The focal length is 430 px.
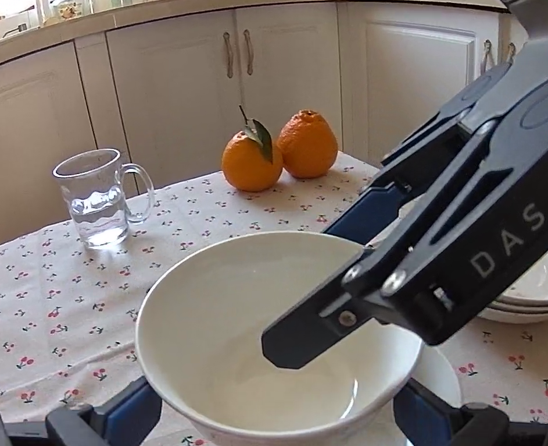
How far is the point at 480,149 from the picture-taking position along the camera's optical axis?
0.361ft

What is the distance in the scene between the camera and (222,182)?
0.606 meters

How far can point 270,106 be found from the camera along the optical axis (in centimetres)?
137.3

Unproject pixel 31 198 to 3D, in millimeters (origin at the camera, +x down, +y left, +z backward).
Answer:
(-88, 682, -1090)

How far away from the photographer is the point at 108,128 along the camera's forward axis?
1.139 metres

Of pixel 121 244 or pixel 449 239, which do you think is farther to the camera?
pixel 121 244

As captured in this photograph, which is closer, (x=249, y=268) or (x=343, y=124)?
(x=249, y=268)

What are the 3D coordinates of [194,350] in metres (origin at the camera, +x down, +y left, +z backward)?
(0.051, 0.032, -0.168)

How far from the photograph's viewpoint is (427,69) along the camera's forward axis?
1.105 meters

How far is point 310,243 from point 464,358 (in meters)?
0.183

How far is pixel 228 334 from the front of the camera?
182 millimetres

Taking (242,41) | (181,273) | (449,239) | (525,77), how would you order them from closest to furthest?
1. (449,239)
2. (525,77)
3. (181,273)
4. (242,41)

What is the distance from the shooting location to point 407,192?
0.198m

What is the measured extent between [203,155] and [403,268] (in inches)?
50.21

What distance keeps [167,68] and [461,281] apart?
1216 millimetres

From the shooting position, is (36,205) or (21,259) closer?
(21,259)

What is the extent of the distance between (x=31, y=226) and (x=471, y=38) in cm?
128.4

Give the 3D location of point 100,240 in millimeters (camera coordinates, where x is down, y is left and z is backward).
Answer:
(16, 200, -471)

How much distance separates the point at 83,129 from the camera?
1103mm

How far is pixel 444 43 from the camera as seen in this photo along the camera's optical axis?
1.017m

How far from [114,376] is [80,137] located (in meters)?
0.976

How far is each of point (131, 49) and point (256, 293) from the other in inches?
43.21

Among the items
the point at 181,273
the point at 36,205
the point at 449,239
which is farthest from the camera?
the point at 36,205
